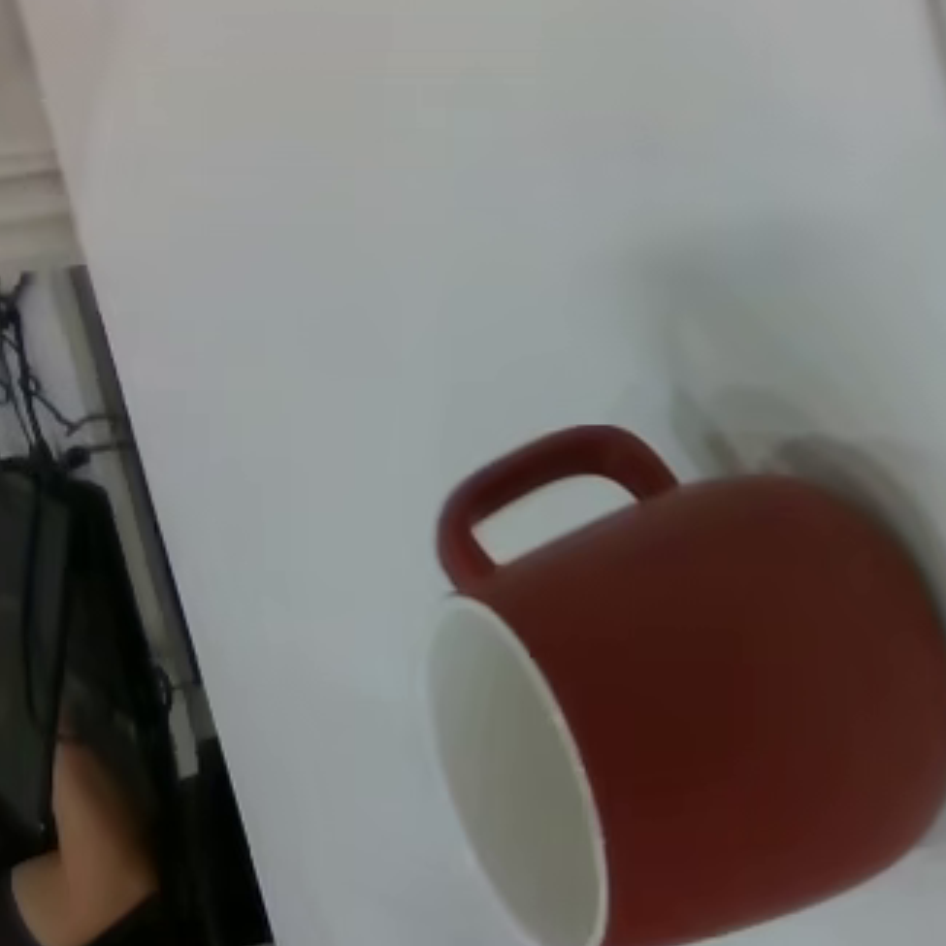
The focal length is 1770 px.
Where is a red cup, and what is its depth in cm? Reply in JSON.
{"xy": [700, 697], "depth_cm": 32.8}
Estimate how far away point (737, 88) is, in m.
0.37
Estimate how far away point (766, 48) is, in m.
0.36
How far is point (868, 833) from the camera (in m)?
0.36
